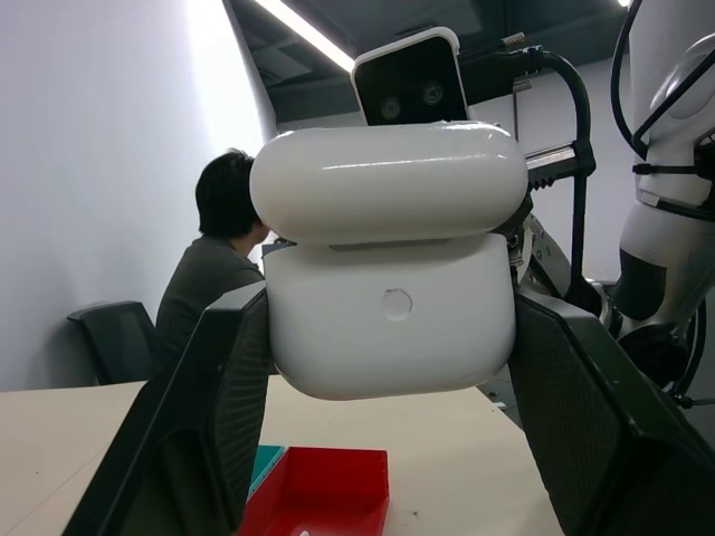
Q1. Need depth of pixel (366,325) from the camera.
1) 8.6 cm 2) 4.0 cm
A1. 1)

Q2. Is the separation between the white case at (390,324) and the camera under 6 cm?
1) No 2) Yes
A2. 1)

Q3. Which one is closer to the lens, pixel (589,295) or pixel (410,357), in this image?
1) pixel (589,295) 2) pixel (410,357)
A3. 2)

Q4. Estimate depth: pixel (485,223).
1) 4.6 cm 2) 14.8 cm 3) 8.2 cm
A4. 3)

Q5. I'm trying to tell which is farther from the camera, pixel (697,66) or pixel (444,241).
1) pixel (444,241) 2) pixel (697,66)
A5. 2)

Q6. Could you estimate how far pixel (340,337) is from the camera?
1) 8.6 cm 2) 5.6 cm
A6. 1)

